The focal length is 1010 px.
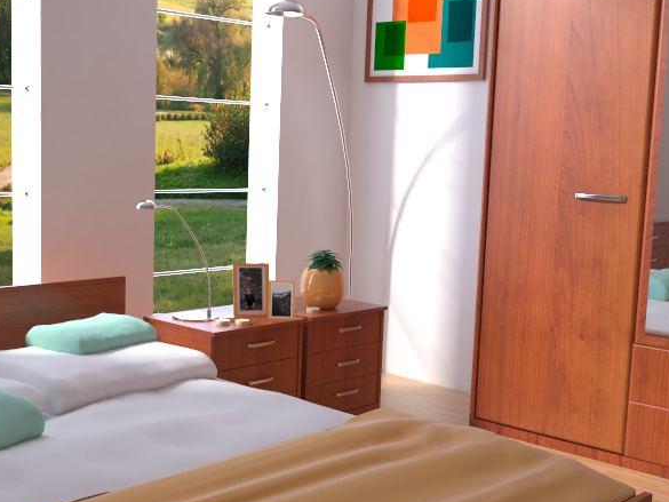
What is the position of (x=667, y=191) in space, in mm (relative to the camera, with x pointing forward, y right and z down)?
(3294, 1065, -190)

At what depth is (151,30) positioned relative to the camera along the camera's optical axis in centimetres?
386

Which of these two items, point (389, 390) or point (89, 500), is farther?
point (389, 390)

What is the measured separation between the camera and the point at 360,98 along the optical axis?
4719 mm

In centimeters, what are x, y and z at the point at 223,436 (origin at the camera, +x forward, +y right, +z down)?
(256, -28, 47)

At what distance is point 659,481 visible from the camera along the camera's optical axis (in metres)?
3.31

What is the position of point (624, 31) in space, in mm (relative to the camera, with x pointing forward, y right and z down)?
(3365, 946, -716)

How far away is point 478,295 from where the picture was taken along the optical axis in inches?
149

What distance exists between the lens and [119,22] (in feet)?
12.3

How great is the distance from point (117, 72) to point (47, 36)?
1.04ft

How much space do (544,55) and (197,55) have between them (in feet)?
10.0

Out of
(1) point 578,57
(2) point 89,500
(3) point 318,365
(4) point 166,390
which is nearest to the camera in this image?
(2) point 89,500

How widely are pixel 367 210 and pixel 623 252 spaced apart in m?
1.56

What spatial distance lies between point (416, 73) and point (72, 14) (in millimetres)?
1570

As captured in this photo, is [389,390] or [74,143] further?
[389,390]

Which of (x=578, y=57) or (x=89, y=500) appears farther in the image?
(x=578, y=57)

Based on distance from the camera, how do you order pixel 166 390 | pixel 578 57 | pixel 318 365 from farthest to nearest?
pixel 318 365 > pixel 578 57 > pixel 166 390

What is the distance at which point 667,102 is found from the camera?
10.8 ft

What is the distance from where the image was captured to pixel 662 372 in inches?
132

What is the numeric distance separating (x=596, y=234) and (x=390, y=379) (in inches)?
56.6

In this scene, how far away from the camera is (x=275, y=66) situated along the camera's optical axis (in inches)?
174

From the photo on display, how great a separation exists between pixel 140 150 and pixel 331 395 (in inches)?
46.7

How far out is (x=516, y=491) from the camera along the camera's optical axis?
2171 millimetres
